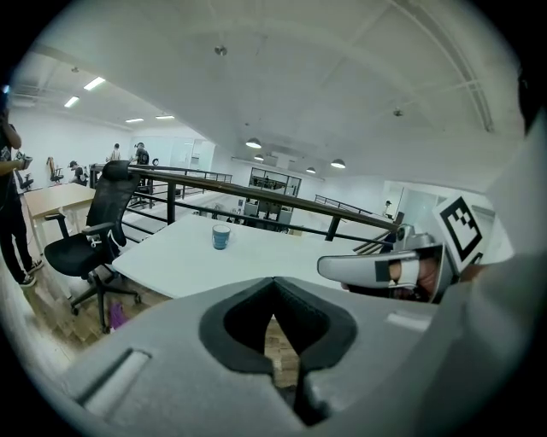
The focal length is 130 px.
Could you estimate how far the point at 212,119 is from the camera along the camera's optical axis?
3132 mm

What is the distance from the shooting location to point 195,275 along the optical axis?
14.78 inches

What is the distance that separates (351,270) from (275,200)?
0.836 m

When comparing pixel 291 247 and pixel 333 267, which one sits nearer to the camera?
pixel 333 267

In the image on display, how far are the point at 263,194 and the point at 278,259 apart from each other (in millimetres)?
488

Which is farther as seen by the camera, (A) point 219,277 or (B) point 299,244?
(B) point 299,244

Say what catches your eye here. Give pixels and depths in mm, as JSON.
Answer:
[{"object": "cup", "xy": [221, 237], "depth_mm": 550}]

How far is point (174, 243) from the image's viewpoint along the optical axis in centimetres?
48.1

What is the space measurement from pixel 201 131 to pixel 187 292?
4.396 metres

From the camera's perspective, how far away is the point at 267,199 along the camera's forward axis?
92.9 cm

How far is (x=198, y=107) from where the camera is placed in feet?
7.766

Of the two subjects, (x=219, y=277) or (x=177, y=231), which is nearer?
(x=219, y=277)

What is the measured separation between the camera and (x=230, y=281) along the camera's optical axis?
404mm

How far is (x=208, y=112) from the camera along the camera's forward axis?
2766mm

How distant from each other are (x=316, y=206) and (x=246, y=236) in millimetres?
569

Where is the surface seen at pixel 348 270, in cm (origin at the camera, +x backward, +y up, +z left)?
(-11.3, -5.5, -7.5)

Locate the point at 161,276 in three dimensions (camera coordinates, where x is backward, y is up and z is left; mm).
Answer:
(-311, -191, 356)

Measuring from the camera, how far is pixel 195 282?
349 mm
